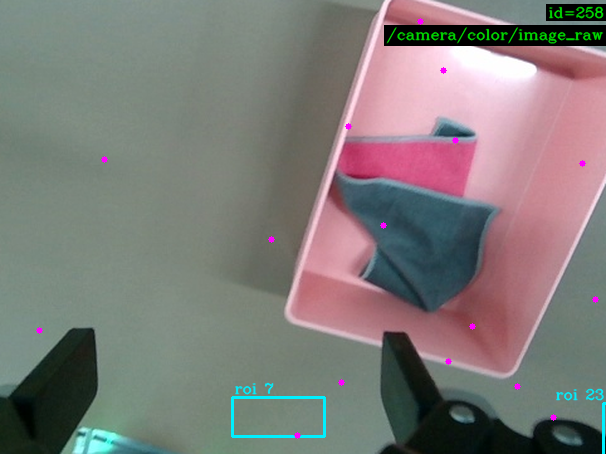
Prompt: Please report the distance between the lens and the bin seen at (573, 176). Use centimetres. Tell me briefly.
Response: The depth of the bin seen at (573, 176) is 47 cm.

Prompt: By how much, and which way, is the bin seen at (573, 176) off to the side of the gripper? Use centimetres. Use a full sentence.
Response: The off-center distance of the bin seen at (573, 176) from the gripper centerline is 30 cm to the right.

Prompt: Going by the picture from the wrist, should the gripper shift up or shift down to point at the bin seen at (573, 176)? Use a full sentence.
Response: In this camera frame, the fingers aim at the bin seen at (573, 176) once they move up.

